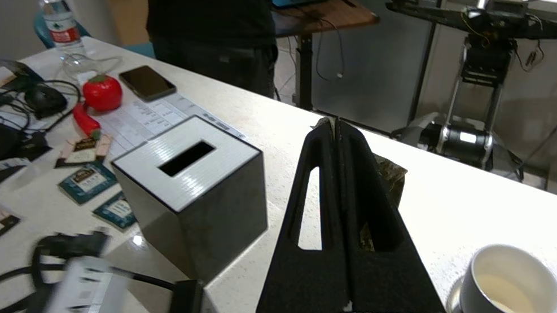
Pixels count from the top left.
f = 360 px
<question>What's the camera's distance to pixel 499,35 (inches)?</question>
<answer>about 44.9in</answer>
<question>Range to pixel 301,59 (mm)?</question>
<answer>about 1589mm</answer>
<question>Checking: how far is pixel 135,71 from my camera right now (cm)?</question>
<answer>about 96.8cm</answer>
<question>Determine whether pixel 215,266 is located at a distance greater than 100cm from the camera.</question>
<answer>no</answer>
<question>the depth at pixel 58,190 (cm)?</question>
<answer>about 65.5cm</answer>
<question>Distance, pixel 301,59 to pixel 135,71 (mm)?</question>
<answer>about 808mm</answer>
